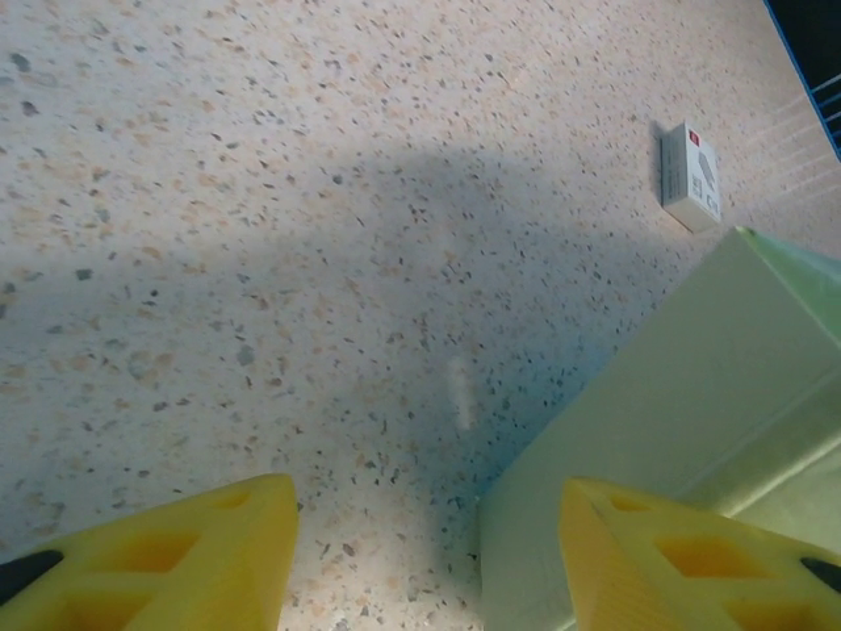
Relative to my gripper, is the paper box at pixel (714, 413) on the left or the right?
right
